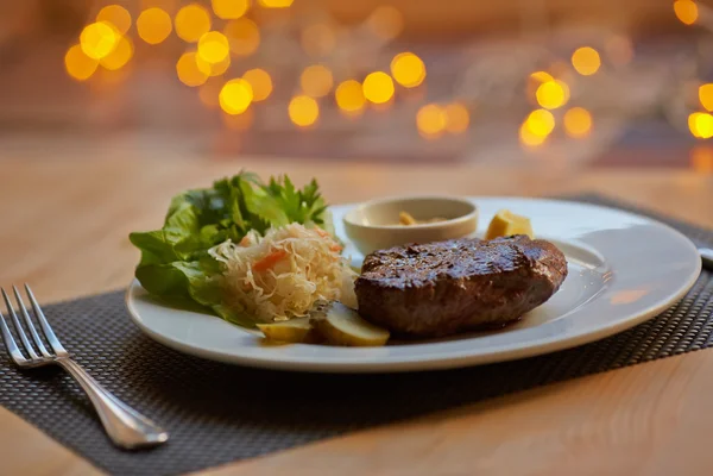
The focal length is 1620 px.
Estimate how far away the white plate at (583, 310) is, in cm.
75.1
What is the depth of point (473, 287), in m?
0.73
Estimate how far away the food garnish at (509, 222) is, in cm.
85.9
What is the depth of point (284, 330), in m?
0.73
